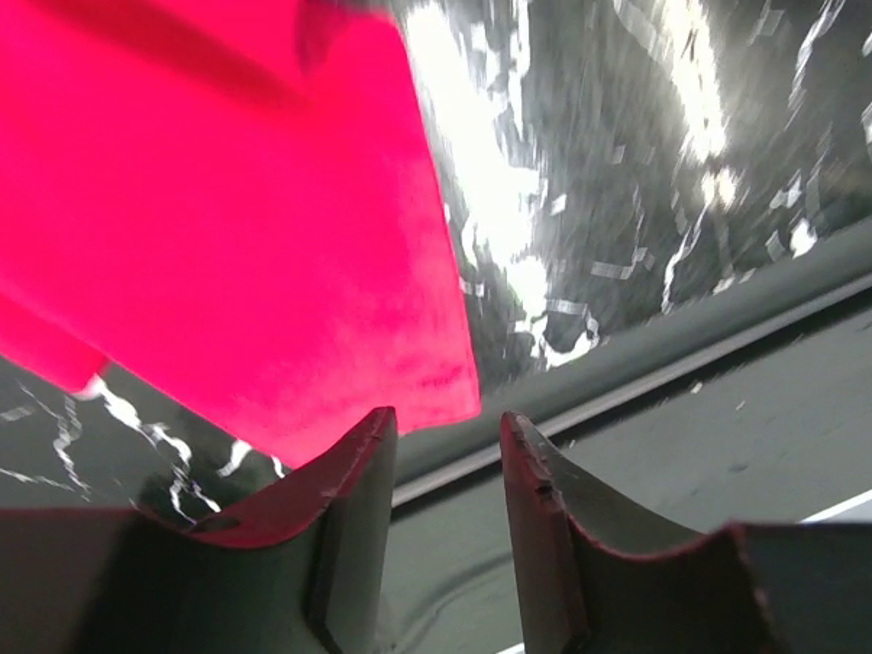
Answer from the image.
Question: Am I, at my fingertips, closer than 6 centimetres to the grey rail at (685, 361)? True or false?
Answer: false

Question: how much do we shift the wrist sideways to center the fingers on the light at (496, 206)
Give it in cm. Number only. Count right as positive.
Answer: +1.6

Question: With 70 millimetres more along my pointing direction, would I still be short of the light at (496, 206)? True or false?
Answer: true

